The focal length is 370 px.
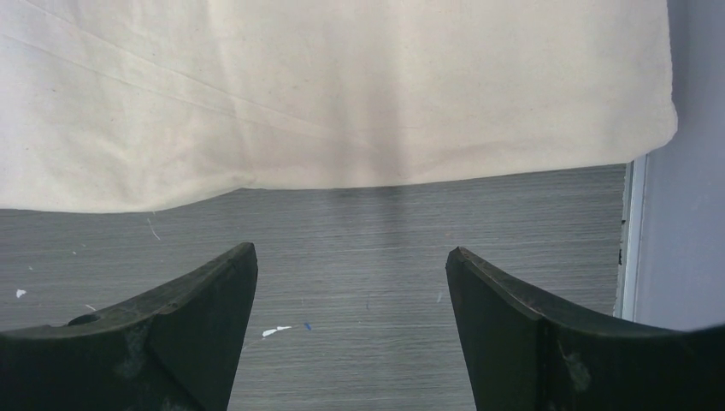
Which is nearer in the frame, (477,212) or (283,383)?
(477,212)

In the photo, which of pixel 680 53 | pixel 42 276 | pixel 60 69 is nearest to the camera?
pixel 60 69

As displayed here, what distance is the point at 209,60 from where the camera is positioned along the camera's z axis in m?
0.275

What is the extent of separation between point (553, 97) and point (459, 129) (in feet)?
0.234

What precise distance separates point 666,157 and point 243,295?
12.06 inches

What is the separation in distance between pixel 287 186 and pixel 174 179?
0.078 meters

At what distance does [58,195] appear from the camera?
23.9 centimetres

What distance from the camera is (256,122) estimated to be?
281mm

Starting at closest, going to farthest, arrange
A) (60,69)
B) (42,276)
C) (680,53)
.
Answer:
(60,69)
(680,53)
(42,276)

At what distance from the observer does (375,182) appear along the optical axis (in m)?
0.276

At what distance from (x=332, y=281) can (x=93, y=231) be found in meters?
0.208

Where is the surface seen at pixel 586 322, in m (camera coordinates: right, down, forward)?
(0.044, 0.022, 0.071)

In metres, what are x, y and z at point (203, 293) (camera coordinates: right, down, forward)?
(-0.041, 0.022, 0.098)

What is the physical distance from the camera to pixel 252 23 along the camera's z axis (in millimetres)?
272

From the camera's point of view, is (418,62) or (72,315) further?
(72,315)

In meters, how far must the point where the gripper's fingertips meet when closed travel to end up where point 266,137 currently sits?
0.162

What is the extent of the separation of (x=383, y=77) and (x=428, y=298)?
17.8cm

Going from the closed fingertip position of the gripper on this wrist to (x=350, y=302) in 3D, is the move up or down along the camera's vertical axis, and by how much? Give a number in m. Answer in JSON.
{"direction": "down", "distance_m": 0.059}

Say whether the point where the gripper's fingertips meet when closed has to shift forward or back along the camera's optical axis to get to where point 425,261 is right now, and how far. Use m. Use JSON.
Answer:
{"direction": "forward", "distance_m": 0.150}

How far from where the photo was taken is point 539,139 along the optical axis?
10.77 inches

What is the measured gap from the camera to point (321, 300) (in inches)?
12.26

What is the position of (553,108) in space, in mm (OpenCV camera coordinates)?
(143, -74, 269)

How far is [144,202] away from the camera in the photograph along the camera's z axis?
0.832 ft

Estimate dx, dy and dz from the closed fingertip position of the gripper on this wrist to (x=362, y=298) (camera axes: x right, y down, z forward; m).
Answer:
(0.006, 0.055, 0.159)

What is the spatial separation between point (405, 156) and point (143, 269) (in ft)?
0.791

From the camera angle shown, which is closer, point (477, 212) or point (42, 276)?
point (477, 212)

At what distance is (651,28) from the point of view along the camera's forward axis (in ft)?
0.832
